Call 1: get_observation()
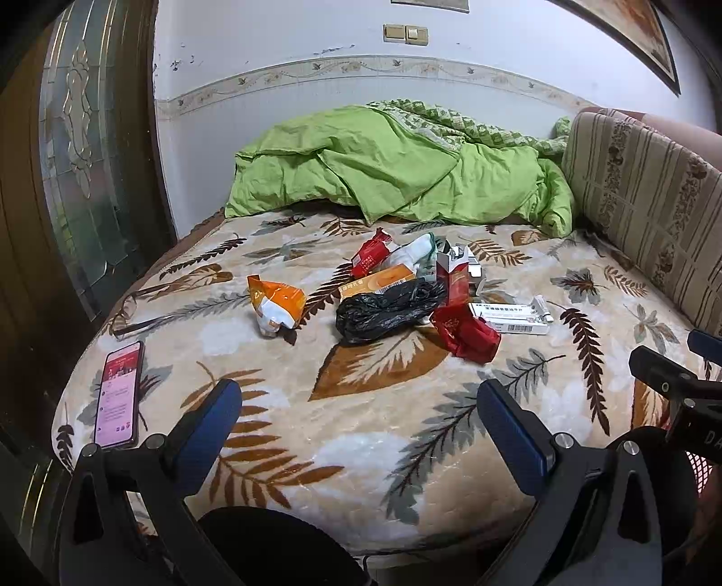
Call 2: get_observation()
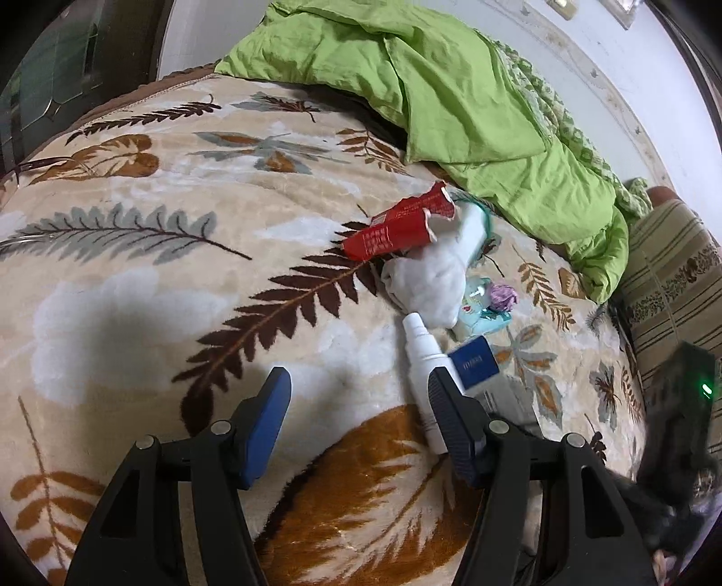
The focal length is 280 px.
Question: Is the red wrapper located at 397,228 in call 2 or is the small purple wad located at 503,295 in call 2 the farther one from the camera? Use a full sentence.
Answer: Checking the red wrapper located at 397,228 in call 2 against the small purple wad located at 503,295 in call 2, the farther from the camera turns out to be the small purple wad.

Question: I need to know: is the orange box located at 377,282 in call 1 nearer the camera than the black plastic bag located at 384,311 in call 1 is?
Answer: Nope.

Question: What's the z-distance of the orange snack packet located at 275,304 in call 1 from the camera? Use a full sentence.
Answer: Looking through the camera, the orange snack packet located at 275,304 in call 1 is about 31.0 centimetres away.

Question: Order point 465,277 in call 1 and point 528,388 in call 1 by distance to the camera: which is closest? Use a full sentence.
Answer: Depth-wise, of point 465,277 in call 1 and point 528,388 in call 1, the nearer is point 528,388 in call 1.

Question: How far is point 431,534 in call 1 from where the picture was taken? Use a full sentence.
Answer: The z-distance from the camera to point 431,534 in call 1 is 14.7 centimetres.

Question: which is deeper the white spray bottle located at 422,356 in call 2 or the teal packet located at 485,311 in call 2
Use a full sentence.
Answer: In terms of distance to the camera, between the white spray bottle located at 422,356 in call 2 and the teal packet located at 485,311 in call 2 the larger belongs to the teal packet.

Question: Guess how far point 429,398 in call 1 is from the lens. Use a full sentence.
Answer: The picture puts point 429,398 in call 1 at a depth of 24.4 centimetres.

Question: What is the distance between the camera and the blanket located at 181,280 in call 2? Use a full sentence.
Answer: The blanket located at 181,280 in call 2 is at a depth of 14.4 centimetres.

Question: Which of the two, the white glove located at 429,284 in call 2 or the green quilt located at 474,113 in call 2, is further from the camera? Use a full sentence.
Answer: Between the green quilt located at 474,113 in call 2 and the white glove located at 429,284 in call 2, the one that lies farther from the camera is the green quilt.

